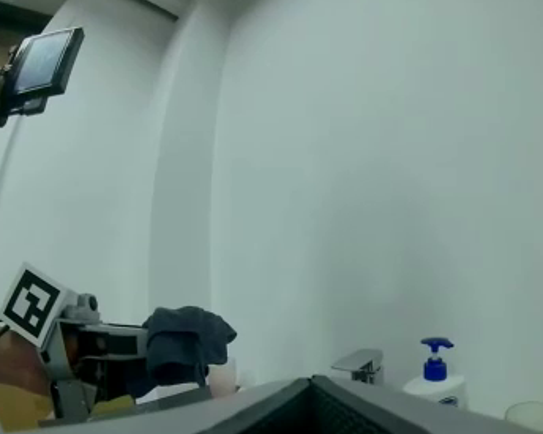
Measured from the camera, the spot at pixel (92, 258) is 83.8 cm away.
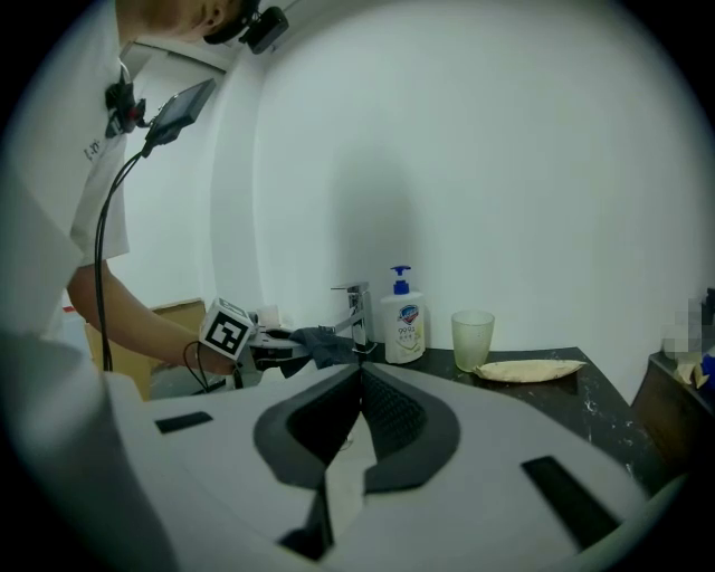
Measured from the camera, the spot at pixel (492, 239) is 30.5 cm away.
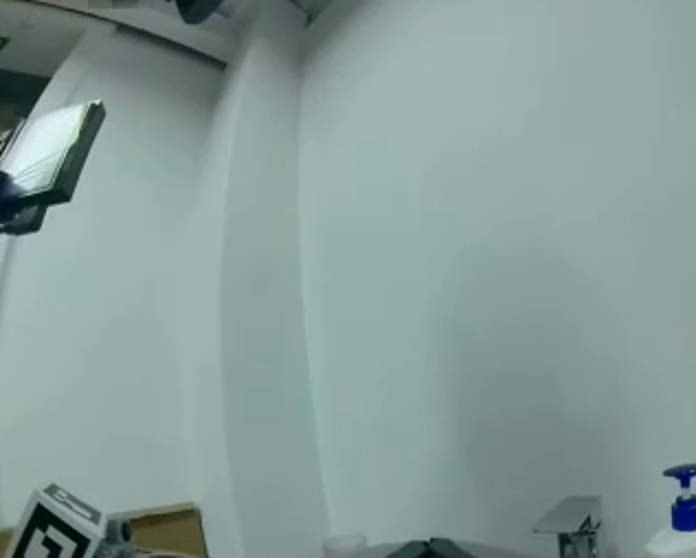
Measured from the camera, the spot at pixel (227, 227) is 80.4 cm away.
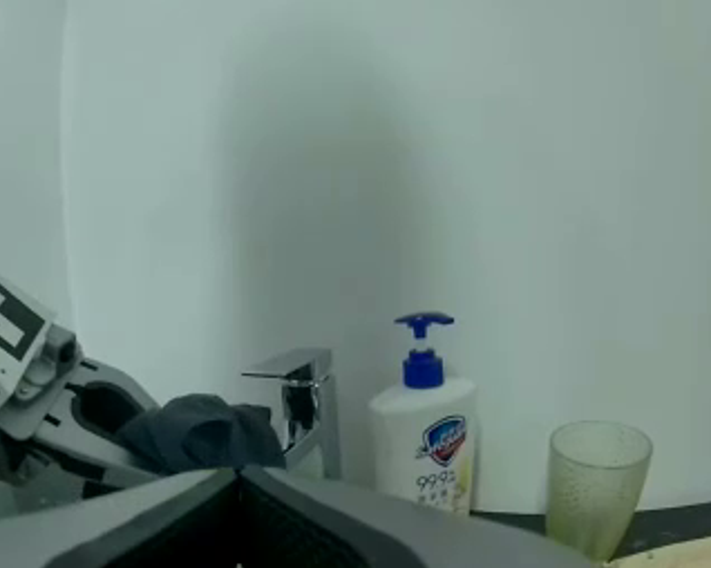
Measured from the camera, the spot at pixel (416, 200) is 35.3 cm away.
